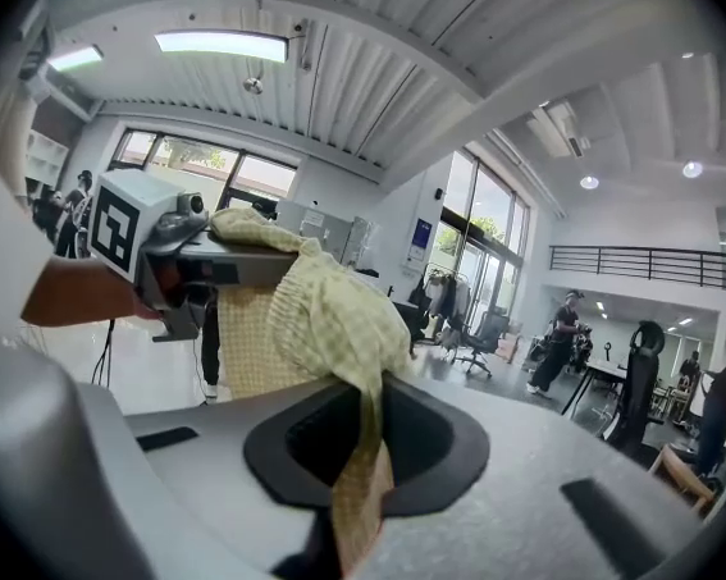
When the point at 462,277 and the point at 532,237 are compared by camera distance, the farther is the point at 532,237.
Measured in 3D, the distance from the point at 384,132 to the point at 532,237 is 17.9 feet.
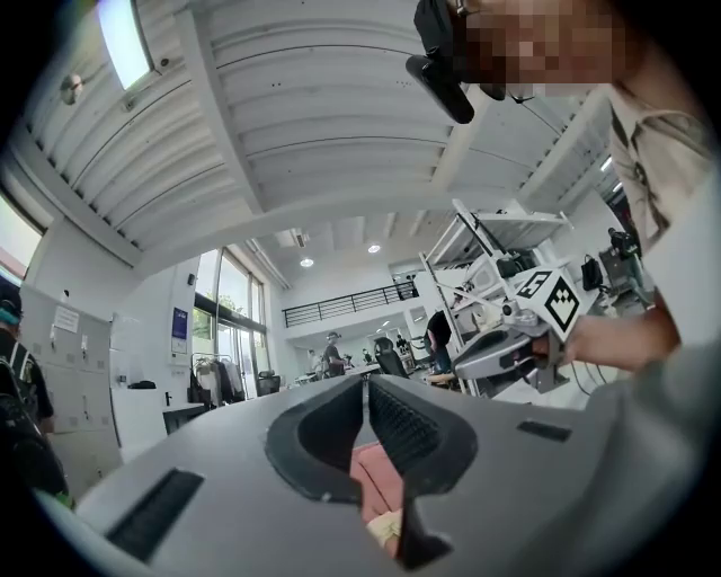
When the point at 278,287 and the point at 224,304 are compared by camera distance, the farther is the point at 278,287.
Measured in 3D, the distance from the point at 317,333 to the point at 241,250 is 13.1 feet.
